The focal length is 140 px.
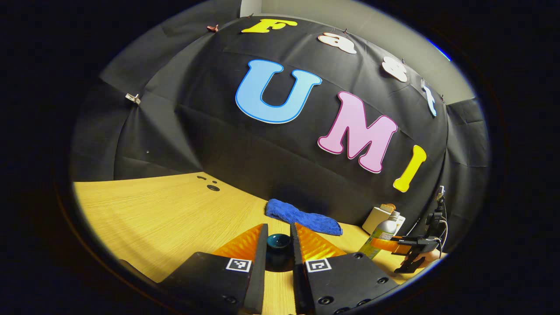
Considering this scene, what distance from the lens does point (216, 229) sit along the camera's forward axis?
0.28 m

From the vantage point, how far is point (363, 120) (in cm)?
59.5

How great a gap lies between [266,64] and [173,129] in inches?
23.84

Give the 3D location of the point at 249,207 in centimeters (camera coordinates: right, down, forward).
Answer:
(-13.6, 21.0, 53.0)

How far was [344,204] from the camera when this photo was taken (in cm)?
65.9

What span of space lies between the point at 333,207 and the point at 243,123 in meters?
0.64

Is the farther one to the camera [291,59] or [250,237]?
[291,59]

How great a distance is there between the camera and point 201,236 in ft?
0.75

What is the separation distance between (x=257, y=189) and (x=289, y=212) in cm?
20.2

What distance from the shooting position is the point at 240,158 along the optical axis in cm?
65.1

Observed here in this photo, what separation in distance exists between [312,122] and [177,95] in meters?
0.74

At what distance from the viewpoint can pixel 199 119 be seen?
59.1cm

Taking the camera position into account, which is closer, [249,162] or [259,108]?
[259,108]

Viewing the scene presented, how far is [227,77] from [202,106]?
0.685 ft

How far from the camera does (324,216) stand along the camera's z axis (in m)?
0.67

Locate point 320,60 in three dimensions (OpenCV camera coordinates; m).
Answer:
(0.204, -0.627, 0.564)

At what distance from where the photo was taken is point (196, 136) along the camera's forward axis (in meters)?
0.62

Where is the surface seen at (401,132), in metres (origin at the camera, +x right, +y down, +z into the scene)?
(0.692, -0.189, 0.587)

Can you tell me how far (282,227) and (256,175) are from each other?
30.9cm

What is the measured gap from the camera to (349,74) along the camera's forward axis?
0.58 metres
